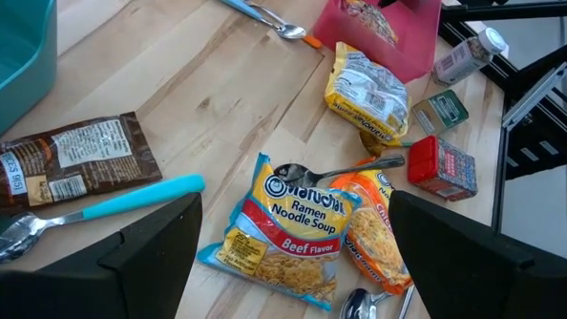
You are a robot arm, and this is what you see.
### In a horizontally flipped, selfie-style version of this photo, is the brown packet located at 87,158 on the right or left?
Right

### Spin the picture a full turn in its own plane. Which side of the beef ramen packet located at 278,250 is the brown packet located at 87,158 on then, right or left?
Left

